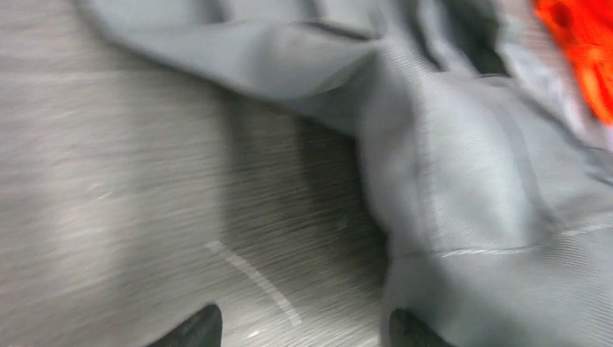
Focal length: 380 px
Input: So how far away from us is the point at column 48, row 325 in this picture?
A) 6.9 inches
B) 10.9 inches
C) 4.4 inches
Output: A)
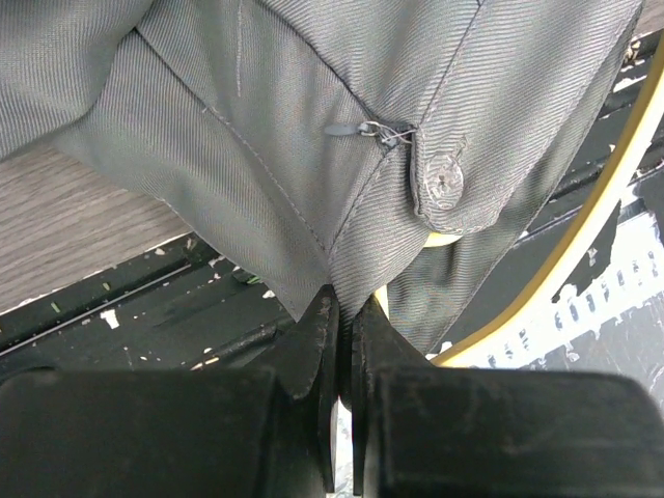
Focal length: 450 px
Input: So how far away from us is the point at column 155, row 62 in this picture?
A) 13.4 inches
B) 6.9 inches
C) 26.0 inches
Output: B)
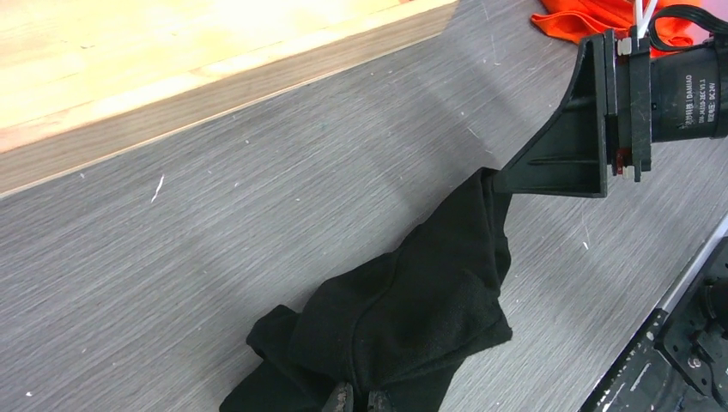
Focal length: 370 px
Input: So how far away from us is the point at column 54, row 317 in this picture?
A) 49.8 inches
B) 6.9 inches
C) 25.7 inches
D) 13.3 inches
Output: B)
